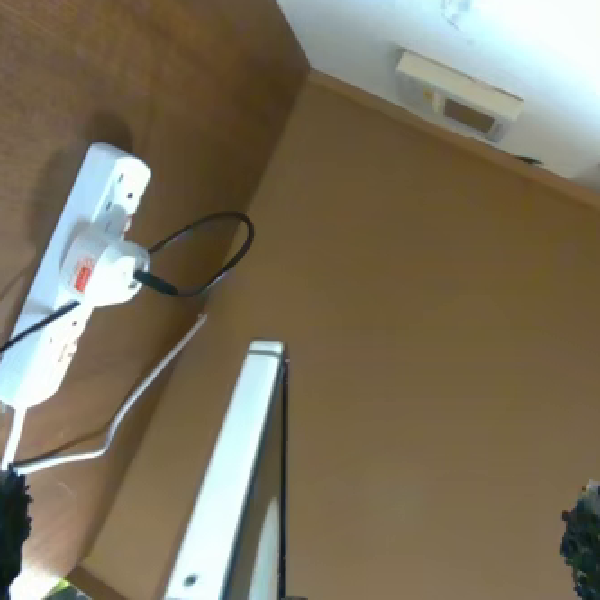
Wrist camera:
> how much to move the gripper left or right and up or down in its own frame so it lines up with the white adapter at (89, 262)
14.8 cm left, 7.5 cm down
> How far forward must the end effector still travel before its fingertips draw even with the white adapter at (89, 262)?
approximately 29.5 cm
